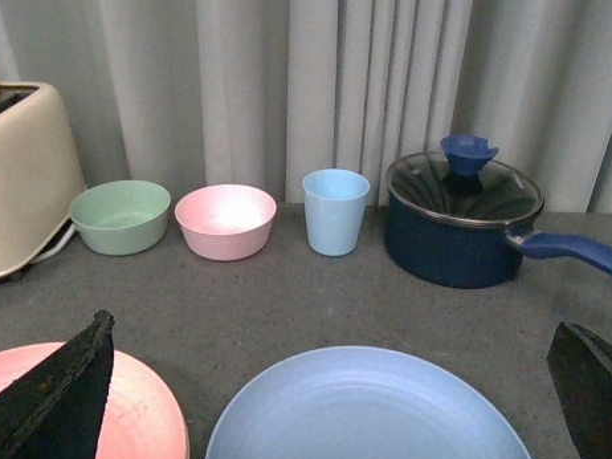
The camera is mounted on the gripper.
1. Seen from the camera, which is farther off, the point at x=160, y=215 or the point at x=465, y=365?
the point at x=160, y=215
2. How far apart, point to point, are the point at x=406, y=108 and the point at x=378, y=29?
10.8 centimeters
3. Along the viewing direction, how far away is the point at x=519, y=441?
38.2 centimeters
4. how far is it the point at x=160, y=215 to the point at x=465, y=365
36.9 centimeters
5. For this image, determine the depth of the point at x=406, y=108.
66.6 centimeters
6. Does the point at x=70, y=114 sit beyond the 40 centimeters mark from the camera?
yep
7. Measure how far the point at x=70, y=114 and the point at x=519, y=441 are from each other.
63.2 centimeters
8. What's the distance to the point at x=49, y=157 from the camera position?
60.3 centimeters
